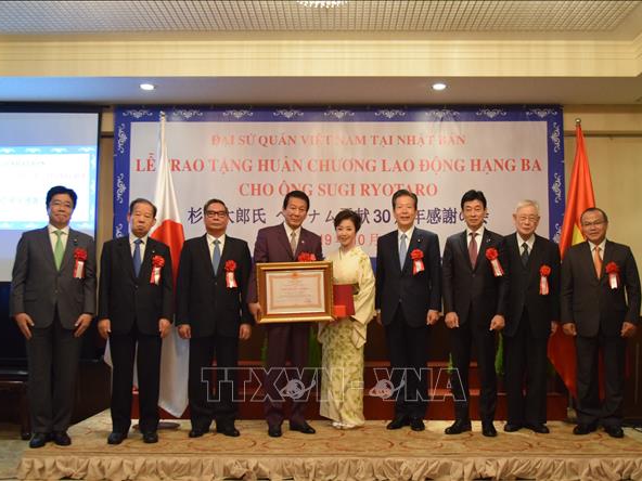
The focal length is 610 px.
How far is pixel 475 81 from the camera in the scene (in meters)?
5.12

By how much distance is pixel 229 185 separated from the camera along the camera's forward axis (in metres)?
5.74

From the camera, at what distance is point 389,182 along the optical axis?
5698mm

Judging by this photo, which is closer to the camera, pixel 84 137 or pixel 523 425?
pixel 523 425

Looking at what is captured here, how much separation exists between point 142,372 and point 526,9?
3.77m

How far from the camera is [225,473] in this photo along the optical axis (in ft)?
11.7

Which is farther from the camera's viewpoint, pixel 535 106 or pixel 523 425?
pixel 535 106

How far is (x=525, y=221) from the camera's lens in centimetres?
408

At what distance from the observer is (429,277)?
161 inches

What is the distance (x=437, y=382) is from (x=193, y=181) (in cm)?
288

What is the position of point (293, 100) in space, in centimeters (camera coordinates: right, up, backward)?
(-26, 132, -571)

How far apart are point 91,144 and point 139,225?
217cm

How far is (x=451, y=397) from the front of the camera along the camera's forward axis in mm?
4619

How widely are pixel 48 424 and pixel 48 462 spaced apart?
285 millimetres

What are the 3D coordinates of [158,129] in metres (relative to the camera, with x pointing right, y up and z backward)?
(-1.54, 1.06, -5.82)

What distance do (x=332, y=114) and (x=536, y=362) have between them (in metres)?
2.96

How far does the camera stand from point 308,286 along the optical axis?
3.92 meters

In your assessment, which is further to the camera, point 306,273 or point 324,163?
point 324,163

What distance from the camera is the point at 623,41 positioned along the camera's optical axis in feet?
16.4

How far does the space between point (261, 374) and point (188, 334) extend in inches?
38.4

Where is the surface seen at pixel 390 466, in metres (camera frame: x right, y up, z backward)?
(0.41, -1.32, -3.54)
